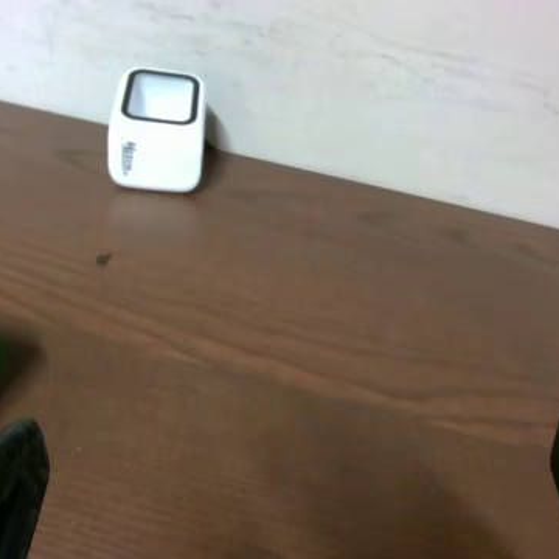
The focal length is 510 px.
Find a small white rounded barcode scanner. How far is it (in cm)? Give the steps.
Location: (159, 107)
Edges: (109, 125), (203, 134)
Apparent size = sqrt((203 - 109)^2 + (134 - 125)^2) = 94 px
Physical size: about 8.6 cm
Depth = focal length * physical size / apparent size = 510 * 8.6 / 94 = 46.7 cm
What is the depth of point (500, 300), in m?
0.430
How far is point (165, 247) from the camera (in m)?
0.416
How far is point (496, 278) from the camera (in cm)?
45.9
